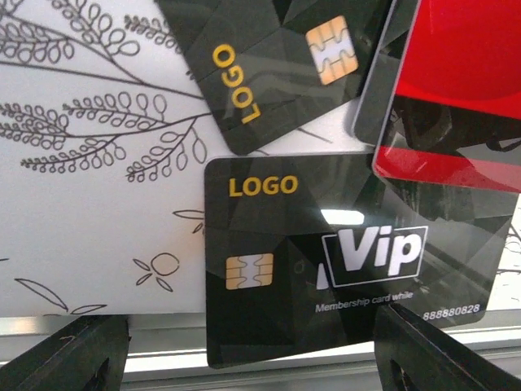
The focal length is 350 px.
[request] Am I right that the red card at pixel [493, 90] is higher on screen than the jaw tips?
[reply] yes
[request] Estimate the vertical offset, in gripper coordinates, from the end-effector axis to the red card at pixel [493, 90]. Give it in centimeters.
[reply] up: 5.9
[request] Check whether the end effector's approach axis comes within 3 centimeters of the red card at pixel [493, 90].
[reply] no
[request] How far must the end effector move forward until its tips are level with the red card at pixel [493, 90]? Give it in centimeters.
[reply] 1.2
